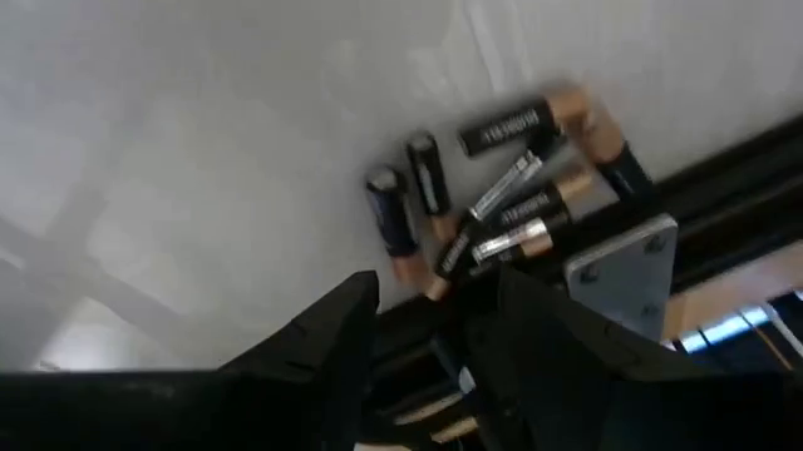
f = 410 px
Prompt: how much sideways and how much vertical for the gripper to target the rail at column 713, row 191
Response: Right 12.8cm and up 0.7cm

Prompt: Camera distance of the rail at column 713, row 191?
Response: ~17.9cm

